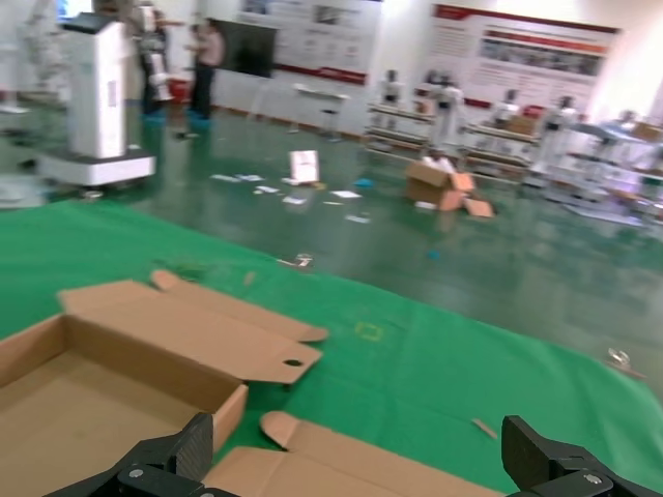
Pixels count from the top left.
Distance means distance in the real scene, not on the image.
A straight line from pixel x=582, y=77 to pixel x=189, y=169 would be 4.27 m long.
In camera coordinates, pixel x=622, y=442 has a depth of 0.50 m.
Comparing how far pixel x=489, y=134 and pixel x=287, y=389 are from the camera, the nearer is pixel x=287, y=389.
